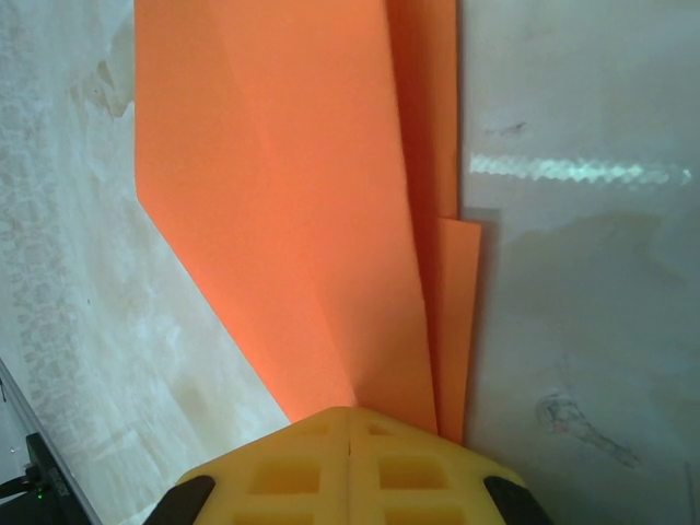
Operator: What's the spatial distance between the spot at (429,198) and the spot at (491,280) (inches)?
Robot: 0.6 in or so.
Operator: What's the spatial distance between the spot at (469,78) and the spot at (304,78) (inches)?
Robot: 1.2 in or so.
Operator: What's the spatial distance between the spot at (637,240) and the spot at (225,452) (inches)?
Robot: 5.3 in or so.
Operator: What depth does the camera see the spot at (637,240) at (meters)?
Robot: Estimated at 0.054 m.
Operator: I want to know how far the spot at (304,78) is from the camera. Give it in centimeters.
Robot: Close to 7.9 cm.
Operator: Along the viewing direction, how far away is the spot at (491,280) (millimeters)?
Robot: Looks like 68 mm.
